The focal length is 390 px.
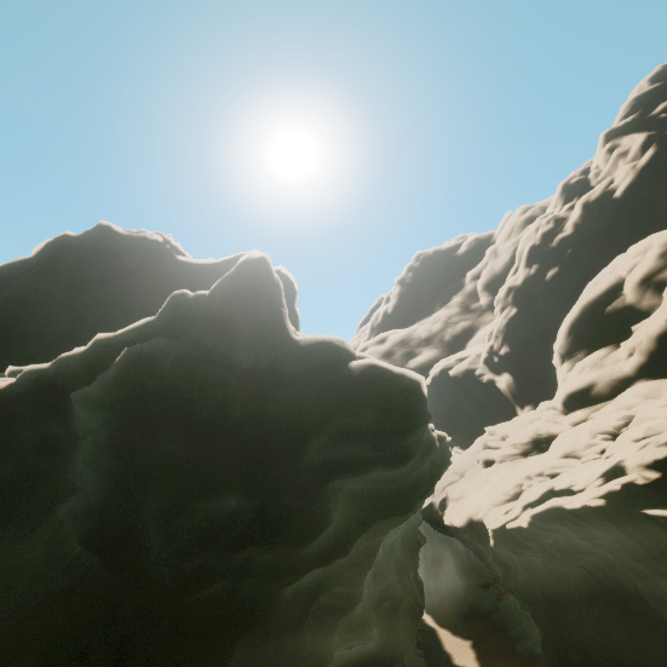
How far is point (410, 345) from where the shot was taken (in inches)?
3109

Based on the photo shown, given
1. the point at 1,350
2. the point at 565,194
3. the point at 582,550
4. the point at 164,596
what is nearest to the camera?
the point at 164,596

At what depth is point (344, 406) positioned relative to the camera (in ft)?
28.9

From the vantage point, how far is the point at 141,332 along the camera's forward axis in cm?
1186

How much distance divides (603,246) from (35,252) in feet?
199

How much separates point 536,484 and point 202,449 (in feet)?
59.4

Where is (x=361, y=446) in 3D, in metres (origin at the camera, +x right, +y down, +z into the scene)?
(0.65, 2.70, 9.52)

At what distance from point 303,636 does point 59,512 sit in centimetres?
779

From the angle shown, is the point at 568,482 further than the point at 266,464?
Yes

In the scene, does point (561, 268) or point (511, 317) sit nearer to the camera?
point (561, 268)

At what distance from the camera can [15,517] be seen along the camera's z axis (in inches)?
460

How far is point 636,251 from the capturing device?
85.8ft

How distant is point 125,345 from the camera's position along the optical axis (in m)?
11.6

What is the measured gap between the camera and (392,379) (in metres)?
8.71

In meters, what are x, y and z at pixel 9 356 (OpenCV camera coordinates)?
(-29.93, 2.10, 34.64)

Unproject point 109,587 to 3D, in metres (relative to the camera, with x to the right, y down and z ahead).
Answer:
(-4.97, 5.61, 8.66)

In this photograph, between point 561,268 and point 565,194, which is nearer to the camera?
point 561,268

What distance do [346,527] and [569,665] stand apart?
15513 mm

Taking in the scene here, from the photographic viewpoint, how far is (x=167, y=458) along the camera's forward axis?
9239 mm

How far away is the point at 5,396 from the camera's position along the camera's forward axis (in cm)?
1151

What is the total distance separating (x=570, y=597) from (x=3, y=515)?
2230cm

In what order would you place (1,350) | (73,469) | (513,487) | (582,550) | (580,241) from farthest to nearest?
1. (580,241)
2. (1,350)
3. (513,487)
4. (582,550)
5. (73,469)

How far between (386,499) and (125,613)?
21.6 feet
